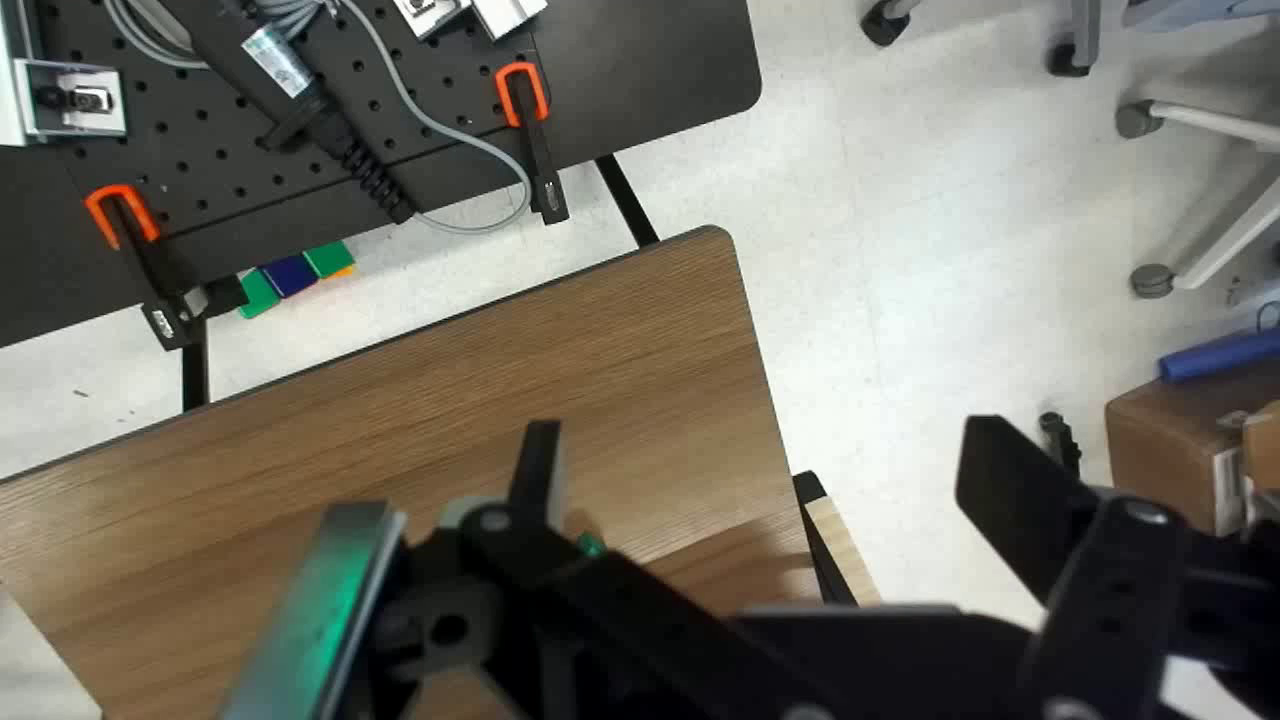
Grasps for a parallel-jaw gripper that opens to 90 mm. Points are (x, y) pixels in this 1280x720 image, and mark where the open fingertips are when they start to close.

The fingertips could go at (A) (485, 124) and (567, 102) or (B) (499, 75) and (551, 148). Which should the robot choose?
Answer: A

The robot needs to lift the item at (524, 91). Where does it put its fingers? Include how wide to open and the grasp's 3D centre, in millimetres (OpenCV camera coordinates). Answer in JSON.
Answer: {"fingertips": [[509, 148], [558, 136]], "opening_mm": 36, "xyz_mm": [-77, -156, 519]}

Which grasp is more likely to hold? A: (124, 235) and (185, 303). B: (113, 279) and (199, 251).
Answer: B

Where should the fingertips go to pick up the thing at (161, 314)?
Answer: [[122, 292], [189, 248]]

